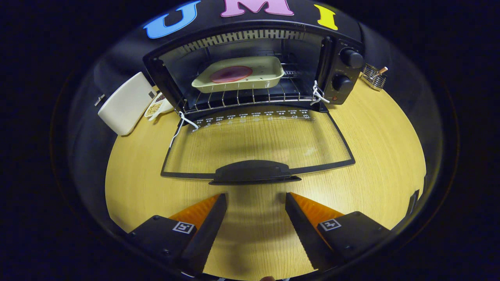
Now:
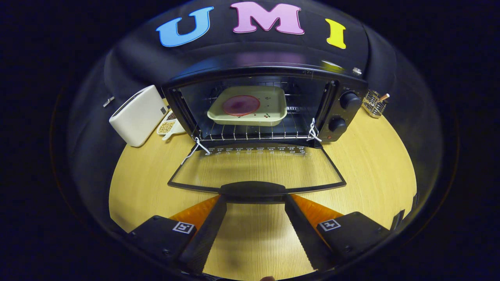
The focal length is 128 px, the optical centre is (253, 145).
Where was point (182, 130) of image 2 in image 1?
[169, 107]
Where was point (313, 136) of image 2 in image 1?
[318, 97]
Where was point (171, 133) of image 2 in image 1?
[158, 113]
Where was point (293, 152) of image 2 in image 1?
[295, 117]
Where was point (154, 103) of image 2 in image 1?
[142, 88]
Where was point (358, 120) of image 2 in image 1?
[360, 90]
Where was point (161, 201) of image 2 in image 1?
[150, 189]
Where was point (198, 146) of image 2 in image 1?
[184, 121]
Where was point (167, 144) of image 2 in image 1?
[154, 125]
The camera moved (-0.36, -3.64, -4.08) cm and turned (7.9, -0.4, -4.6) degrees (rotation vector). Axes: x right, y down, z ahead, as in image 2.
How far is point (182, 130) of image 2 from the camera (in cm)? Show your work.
Same point in image 1: (169, 107)
Lens distortion: too large to triangulate
Depth ~ 31.8 cm
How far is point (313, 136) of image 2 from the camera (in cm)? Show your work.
Same point in image 1: (318, 97)
Lens distortion: too large to triangulate
Depth ~ 21.8 cm
